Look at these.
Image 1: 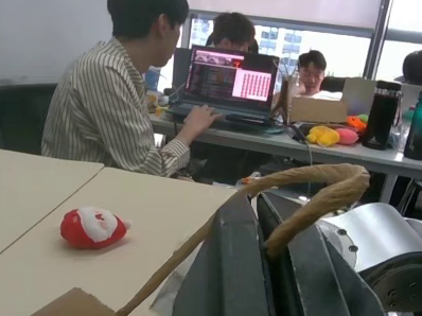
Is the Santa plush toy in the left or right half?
Left.
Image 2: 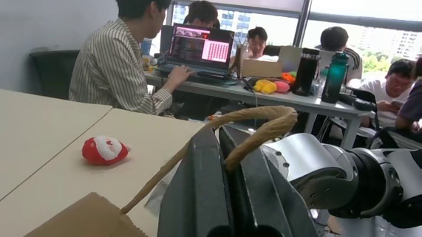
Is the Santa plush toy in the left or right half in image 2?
Left.
